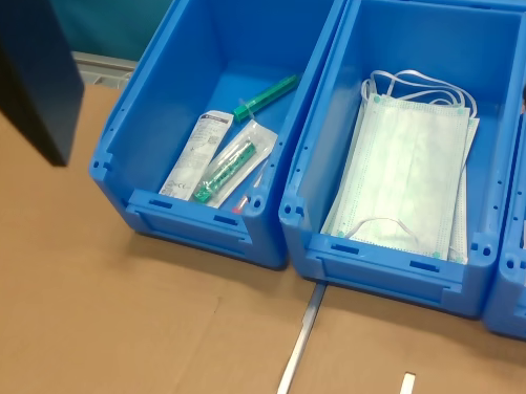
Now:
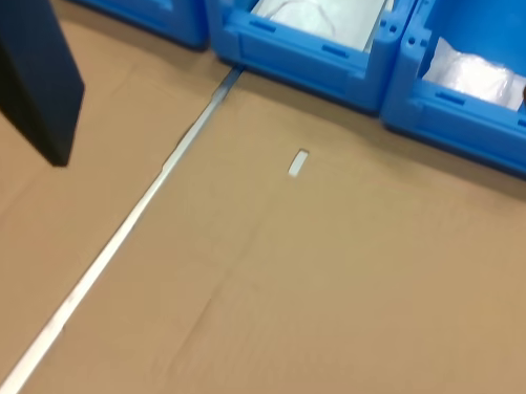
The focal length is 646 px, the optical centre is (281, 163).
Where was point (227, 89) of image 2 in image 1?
[315, 310]
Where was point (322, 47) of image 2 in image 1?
[410, 263]
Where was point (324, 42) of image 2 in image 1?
[411, 257]
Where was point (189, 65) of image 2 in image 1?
[273, 287]
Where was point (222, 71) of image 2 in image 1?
[306, 289]
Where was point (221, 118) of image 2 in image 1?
[316, 346]
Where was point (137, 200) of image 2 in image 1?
out of view
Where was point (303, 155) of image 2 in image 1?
[411, 379]
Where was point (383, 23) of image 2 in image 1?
[475, 246]
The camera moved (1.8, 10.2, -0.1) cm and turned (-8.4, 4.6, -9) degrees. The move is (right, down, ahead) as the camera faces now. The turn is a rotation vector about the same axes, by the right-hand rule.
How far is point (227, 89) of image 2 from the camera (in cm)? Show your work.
Same point in image 1: (315, 310)
Lens distortion: small
Without the rotation = (315, 310) rotated by (8.4, -4.6, 9) degrees = (247, 213)
Disparity in y = 213 − 89 = 124 px
Pixels from centre = 213 − 163 = 50 px
Depth = (focal length × move down − pixels from centre × move ahead) / disparity = (646 × 10.2 − 50 × (-0.1)) / 124 = (6589.2 − (-5)) / 124 = 6594.2 / 124 = 53.2 cm
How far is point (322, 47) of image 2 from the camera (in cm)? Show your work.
Same point in image 1: (410, 263)
Lens distortion: small
Without the rotation = (410, 263) rotated by (8.4, -4.6, 9) degrees = (346, 182)
Disparity in y = 182 − 47 = 135 px
Pixels from centre = 182 − 163 = 19 px
Depth = (focal length × move down − pixels from centre × move ahead) / disparity = (646 × 10.2 − 19 × (-0.1)) / 135 = (6589.2 − (-1.9)) / 135 = 6591.1 / 135 = 48.8 cm
